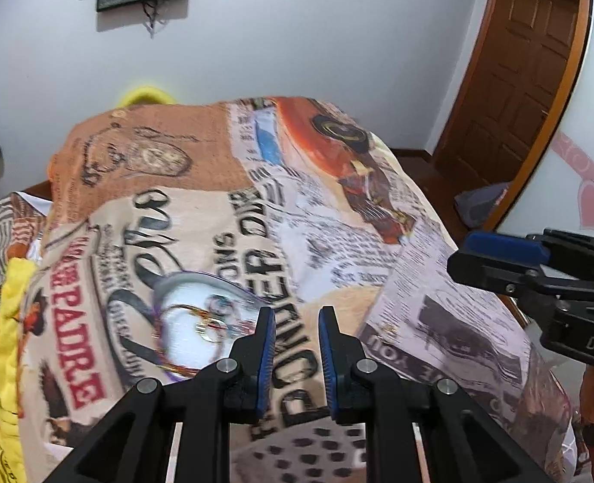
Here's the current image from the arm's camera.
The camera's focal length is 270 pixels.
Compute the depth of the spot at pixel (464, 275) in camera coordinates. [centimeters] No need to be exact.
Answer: ~12 centimeters.
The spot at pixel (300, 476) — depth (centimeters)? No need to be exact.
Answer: ~12 centimeters.
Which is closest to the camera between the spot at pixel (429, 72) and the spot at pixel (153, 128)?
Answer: The spot at pixel (153, 128).
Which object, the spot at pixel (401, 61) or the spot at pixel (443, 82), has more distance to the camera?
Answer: The spot at pixel (443, 82).
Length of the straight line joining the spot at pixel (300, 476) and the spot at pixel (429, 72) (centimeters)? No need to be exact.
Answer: ~213 centimeters.
